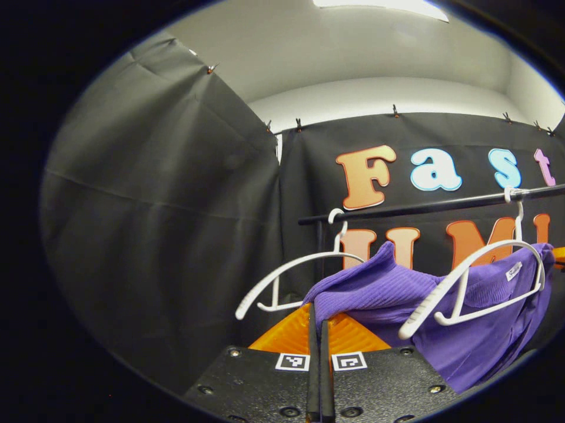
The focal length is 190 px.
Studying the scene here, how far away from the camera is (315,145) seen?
0.90m

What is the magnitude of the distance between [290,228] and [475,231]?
2.563 feet

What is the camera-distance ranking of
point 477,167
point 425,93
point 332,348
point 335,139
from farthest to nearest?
point 425,93 > point 335,139 > point 477,167 > point 332,348

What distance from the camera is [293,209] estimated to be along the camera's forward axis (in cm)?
84.6

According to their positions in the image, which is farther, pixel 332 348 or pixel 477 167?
pixel 477 167

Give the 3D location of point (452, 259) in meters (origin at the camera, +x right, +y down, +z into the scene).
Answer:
(0.603, 0.203, 0.453)

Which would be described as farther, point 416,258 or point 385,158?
point 385,158

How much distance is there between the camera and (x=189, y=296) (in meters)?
0.40

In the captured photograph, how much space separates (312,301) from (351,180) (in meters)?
0.71

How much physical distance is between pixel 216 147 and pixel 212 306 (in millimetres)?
559

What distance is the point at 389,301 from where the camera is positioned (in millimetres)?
98

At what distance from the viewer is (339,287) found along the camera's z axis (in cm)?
12.3

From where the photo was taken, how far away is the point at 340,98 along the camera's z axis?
153.5 cm

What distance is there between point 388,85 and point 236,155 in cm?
194.8

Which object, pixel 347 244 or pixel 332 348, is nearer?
pixel 332 348

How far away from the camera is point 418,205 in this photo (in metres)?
0.22

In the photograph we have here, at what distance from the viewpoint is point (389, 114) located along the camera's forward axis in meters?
0.75

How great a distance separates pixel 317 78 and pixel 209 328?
250.1 cm

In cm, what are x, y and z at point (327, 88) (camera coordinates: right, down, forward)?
(41.6, -157.8, 164.4)

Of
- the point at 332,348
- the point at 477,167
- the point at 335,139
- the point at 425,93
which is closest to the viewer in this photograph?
the point at 332,348

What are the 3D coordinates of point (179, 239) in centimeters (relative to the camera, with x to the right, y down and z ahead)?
(-26.2, 7.6, 41.9)

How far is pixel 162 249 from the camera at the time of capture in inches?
14.55

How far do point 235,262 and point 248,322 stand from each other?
25.4cm
